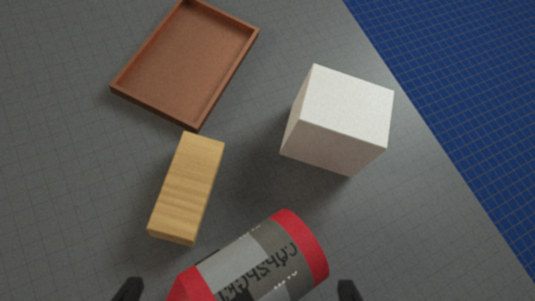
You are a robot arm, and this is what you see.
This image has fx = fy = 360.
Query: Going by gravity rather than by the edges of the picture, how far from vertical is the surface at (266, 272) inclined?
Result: 88°
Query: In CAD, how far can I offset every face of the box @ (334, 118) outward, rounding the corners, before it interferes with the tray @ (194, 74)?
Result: 70 millimeters
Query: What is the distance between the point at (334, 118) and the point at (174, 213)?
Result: 151 millimeters
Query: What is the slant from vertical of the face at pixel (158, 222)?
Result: 90°
